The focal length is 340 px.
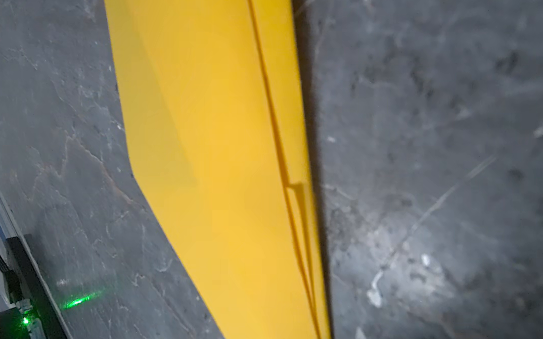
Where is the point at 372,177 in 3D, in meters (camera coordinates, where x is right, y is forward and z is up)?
(0.021, 0.070, -0.002)

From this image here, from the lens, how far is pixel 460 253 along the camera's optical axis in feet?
0.190

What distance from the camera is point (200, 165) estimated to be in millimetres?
110

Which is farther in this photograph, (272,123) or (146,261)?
(146,261)

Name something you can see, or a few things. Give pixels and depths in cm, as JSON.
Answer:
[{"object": "paper", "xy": [208, 112], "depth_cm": 10.3}]

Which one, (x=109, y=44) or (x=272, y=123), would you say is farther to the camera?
(x=109, y=44)

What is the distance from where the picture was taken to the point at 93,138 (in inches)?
7.02

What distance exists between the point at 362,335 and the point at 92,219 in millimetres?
173

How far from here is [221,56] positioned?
9.5 centimetres

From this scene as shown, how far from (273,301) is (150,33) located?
3.53 inches

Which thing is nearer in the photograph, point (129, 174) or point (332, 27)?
point (332, 27)

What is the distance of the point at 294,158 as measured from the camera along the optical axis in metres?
0.082

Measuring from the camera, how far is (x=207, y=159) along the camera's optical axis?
107 millimetres

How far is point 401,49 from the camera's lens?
2.47 inches

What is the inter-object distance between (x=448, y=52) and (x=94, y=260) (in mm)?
213

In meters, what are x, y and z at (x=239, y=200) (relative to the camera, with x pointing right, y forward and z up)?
(-0.009, 0.099, -0.009)

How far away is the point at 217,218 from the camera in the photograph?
0.356 ft
